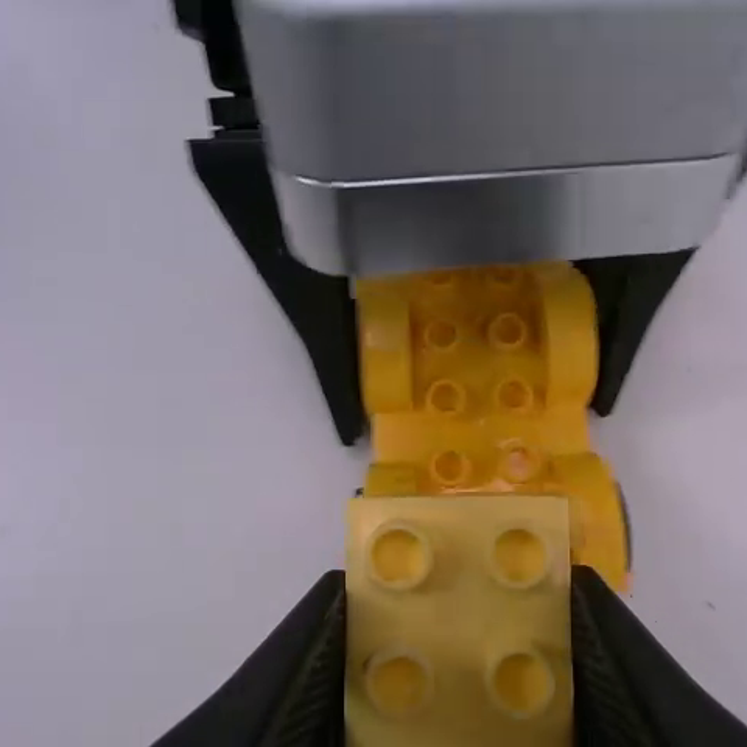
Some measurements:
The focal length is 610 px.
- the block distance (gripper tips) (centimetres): 0.7
